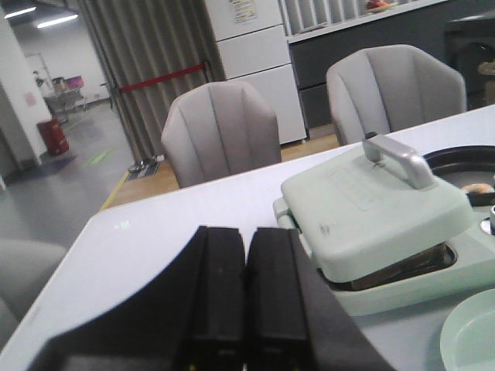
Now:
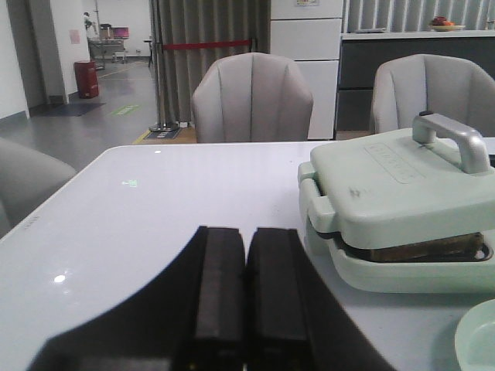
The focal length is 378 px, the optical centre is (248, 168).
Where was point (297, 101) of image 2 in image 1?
[261, 119]
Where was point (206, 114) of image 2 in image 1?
[178, 152]
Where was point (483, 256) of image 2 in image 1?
[450, 259]
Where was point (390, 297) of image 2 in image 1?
[380, 313]
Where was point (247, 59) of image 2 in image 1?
[203, 91]
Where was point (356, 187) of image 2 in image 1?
[325, 222]
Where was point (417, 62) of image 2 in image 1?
[361, 58]
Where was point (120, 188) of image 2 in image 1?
[113, 261]
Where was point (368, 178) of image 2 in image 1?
[334, 211]
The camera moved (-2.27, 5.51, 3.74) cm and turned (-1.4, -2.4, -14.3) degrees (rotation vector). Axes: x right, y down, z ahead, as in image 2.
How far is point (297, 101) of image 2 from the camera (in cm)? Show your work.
Same point in image 1: (261, 119)
Lens distortion: small
With the camera's turn undone = (261, 119) rotated by (1.4, 2.4, 14.3) degrees = (290, 116)
Disparity in y = 116 − 101 = 15 px
Pixels from centre = 116 − 168 = -52 px
Depth = (focal length × move down − pixels from centre × move ahead) ÷ disparity = (378 × 5.51 − (-52) × 3.74) ÷ 15 = (2082.78 − (-194.48)) ÷ 15 = 2277.26 ÷ 15 = 151.8 cm
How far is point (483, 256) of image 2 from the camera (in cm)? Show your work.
Same point in image 1: (450, 259)
Lens distortion: small
With the camera's turn undone = (450, 259) rotated by (1.4, 2.4, 14.3) degrees = (441, 301)
Disparity in y = 301 − 256 = 45 px
Pixels from centre = 301 − 168 = 133 px
Depth = (focal length × move down − pixels from centre × move ahead) ÷ disparity = (378 × 5.51 − 133 × 3.74) ÷ 45 = (2082.78 − 497.42) ÷ 45 = 1585.36 ÷ 45 = 35.2 cm
